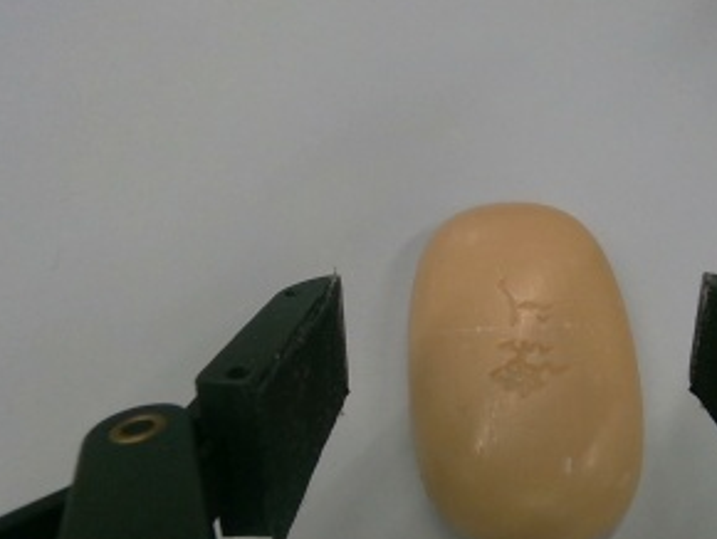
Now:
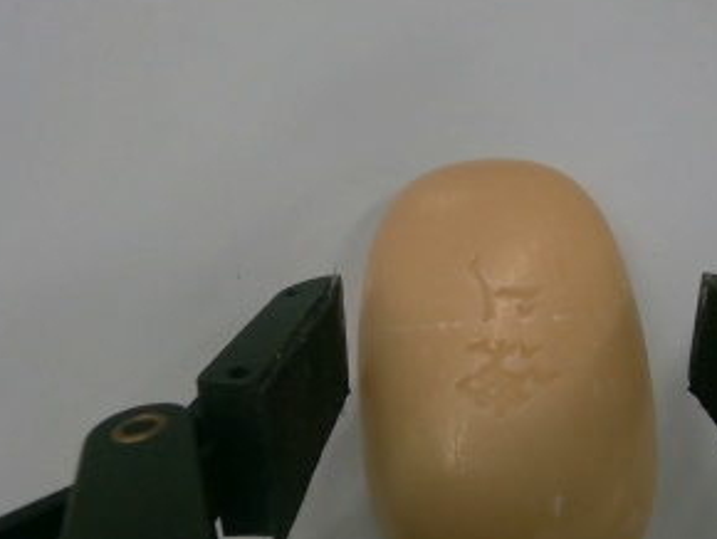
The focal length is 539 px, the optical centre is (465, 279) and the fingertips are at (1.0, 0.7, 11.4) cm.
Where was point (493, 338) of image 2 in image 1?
[518, 339]
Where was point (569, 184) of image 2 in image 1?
[575, 223]
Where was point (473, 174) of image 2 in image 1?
[499, 213]
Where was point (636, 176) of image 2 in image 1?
[629, 218]
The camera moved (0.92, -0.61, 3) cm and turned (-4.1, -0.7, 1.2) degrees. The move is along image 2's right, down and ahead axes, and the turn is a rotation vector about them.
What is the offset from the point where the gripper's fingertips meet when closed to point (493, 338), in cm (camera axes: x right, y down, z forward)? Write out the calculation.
Same point in image 1: (518, 339)
Lens distortion: small
Corrected for the turn = (518, 339) rotated by (4.1, 0.7, -1.2) degrees = (525, 299)
Disparity in y = 299 − 338 = -39 px
Pixels from centre = 299 − 279 = 20 px
Depth = (focal length × move down − pixels from centre × move ahead) ÷ disparity = (539 × (-0.61) − 20 × 3) ÷ (-39) = (-328.79 − 60) ÷ (-39) = -388.79 ÷ (-39) = 10.0 cm
Right of the camera = (x − centre x) × depth ÷ focal length = (493 − 465) × 10.0 ÷ 539 = 0.5 cm
Down from the camera = (y − centre y) × depth ÷ focal length = (338 − 279) × 10.0 ÷ 539 = 1.1 cm
Offset = (right, down, depth) − fingertips = (0.5, 1.1, 10.0) − (1.0, 0.7, 11.4) = (-0.5, 0.4, -1.4) cm
Between the fingers? yes
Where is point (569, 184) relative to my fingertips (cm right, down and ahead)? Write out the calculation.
Same point in image 1: (575, 223)
Lens distortion: small
Corrected for the turn = (575, 223) rotated by (4.1, 0.7, -1.2) degrees = (581, 181)
Disparity in x = 581 − 569 = 12 px
Pixels from centre = 581 − 465 = 116 px
Depth = (focal length × move right − pixels from centre × move ahead) ÷ disparity = (539 × 0.92 − 116 × 3) ÷ 12 = (495.88 − 348) ÷ 12 = 147.88 ÷ 12 = 12.3 cm
Right of the camera = (x − centre x) × depth ÷ focal length = (569 − 465) × 12.3 ÷ 539 = 2.4 cm
Down from the camera = (y − centre y) × depth ÷ focal length = (184 − 279) × 12.3 ÷ 539 = -2.2 cm
Offset = (right, down, depth) − fingertips = (2.4, -2.2, 12.3) − (1.0, 0.7, 11.4) = (1.4, -2.9, 0.9) cm
Between the fingers? no
